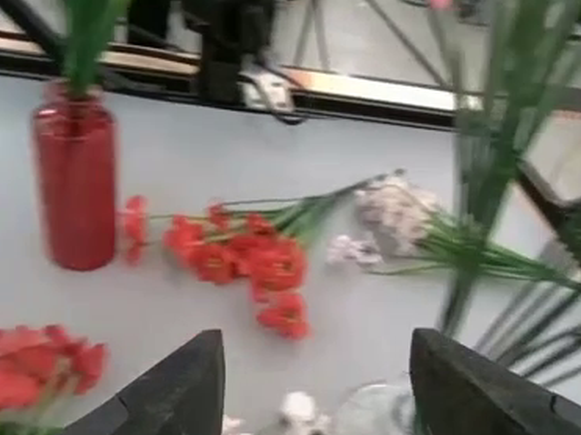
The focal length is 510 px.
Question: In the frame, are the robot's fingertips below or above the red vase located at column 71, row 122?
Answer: Below

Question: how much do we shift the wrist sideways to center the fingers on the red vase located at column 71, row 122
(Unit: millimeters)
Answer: Left by 134 millimeters

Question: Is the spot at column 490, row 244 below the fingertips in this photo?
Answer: No

